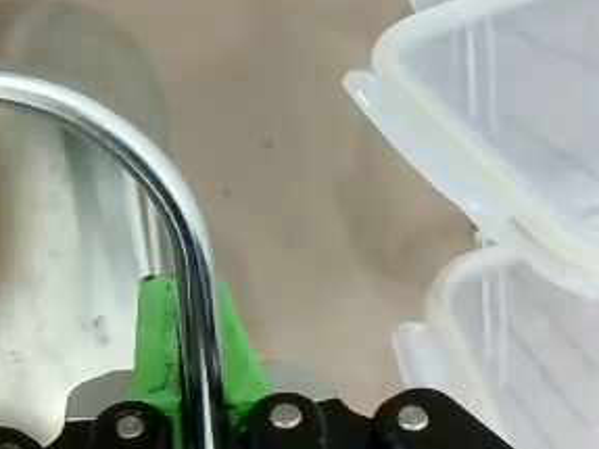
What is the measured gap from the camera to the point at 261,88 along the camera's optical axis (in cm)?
28.9

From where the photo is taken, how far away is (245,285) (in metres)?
0.321

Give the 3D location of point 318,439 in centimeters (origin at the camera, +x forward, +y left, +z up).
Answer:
(10.2, -0.3, -3.0)

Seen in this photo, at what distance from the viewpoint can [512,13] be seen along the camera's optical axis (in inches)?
11.67

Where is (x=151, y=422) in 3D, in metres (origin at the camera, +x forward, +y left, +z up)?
(0.104, 0.021, -0.028)

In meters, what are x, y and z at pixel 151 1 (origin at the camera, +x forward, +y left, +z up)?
(0.266, 0.054, 0.082)

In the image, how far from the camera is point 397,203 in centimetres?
32.2

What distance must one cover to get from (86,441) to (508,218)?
0.111 m

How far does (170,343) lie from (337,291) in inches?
8.28

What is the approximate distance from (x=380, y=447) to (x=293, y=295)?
0.225m

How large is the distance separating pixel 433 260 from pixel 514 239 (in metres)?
0.166

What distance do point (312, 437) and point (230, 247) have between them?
0.699 ft

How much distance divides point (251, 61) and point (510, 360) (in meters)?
0.200

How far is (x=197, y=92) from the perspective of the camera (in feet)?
0.930

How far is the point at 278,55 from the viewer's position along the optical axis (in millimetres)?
285

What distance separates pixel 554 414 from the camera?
394mm

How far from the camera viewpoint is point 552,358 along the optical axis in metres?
0.377

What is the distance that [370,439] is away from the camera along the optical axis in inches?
4.20
